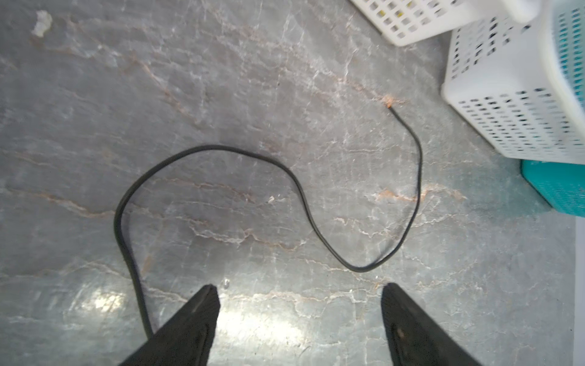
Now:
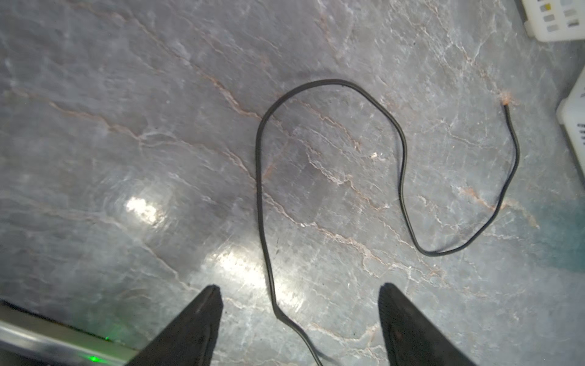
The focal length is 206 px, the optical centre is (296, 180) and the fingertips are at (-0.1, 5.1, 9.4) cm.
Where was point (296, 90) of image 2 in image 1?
[152, 171]
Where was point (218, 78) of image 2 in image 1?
[51, 191]
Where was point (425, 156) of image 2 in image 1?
[328, 179]
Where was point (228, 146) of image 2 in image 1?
[85, 258]
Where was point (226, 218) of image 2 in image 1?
[106, 337]
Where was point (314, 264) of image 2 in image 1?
[237, 337]
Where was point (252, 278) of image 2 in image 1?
out of view
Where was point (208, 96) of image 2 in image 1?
[43, 215]
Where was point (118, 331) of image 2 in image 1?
out of view
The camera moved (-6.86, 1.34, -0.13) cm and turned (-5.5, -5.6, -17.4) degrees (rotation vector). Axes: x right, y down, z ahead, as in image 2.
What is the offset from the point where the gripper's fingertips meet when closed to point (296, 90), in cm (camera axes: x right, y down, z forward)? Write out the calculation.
Same point in image 1: (152, 171)
Lens distortion: small
With the camera's turn undone = (152, 171) rotated by (5.5, 5.6, 17.4) degrees = (189, 114)
Disparity in x = 189 - 296 = -107 px
Pixels from centre = 189 - 296 = -107 px
Depth = (focal length * move right - pixels from centre * move ahead) / disparity = (206 * (-6.86) - (-107) * (-0.13)) / (-107) = (-1413.16 - 13.91) / (-107) = -1427.07 / (-107) = 13.3 cm
Right of the camera ≈ 0.0 cm
Down from the camera ≈ -5.4 cm
Offset = (right, down, depth) - fingertips = (0.0, -5.4, 13.3) - (-0.1, 5.1, 9.4) = (0.1, -10.5, 3.9) cm
If I closed now, would that point be between the fingertips? no
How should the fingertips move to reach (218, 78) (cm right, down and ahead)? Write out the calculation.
Same point in image 1: (51, 191)
Lens distortion: small
With the camera's turn undone = (51, 191) rotated by (5.5, 5.6, 17.4) degrees = (101, 107)
Disparity in x = 101 - 218 = -117 px
Pixels from centre = 101 - 296 = -195 px
Depth = (focal length * move right - pixels from centre * move ahead) / disparity = (206 * (-6.86) - (-195) * (-0.13)) / (-117) = (-1413.16 - 25.35) / (-117) = -1438.51 / (-117) = 12.3 cm
Right of the camera ≈ -4.6 cm
Down from the camera ≈ -5.7 cm
Offset = (right, down, depth) - fingertips = (-4.6, -5.7, 12.3) - (-0.1, 5.1, 9.4) = (-4.5, -10.8, 2.9) cm
If I closed now, would that point be between the fingertips? no
